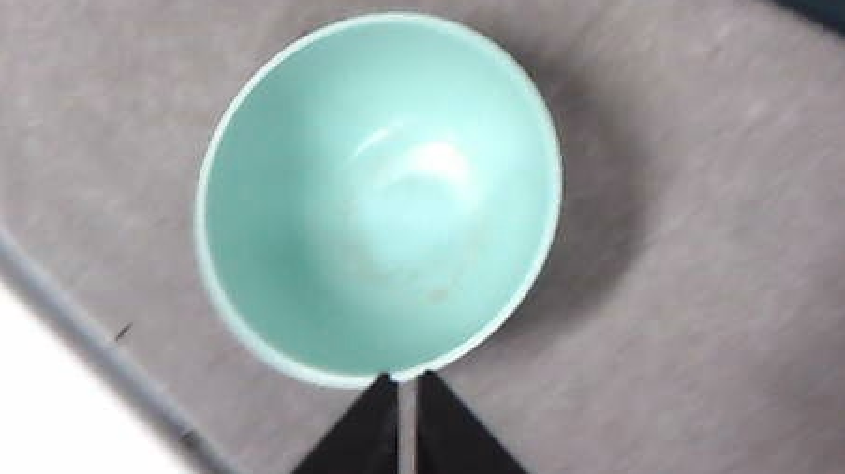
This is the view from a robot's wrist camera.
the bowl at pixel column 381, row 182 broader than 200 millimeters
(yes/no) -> no
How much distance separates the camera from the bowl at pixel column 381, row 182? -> 32.2 centimeters or so.
